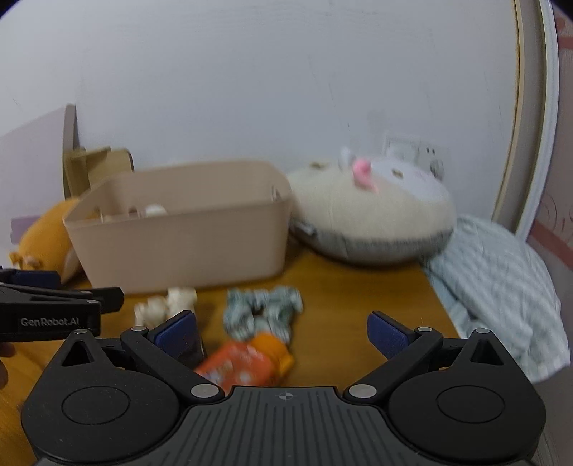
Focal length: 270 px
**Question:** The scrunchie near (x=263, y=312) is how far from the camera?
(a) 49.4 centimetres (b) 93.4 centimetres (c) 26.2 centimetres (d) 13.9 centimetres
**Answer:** c

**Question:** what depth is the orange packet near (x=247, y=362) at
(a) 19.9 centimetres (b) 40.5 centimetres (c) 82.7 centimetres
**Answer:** a

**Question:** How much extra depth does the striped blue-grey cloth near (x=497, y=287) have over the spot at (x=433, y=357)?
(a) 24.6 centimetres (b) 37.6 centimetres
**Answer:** a

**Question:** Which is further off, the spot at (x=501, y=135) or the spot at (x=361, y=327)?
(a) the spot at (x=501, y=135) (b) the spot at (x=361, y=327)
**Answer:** a

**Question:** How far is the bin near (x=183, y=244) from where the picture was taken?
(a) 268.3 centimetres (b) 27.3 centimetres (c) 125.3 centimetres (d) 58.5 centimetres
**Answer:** b

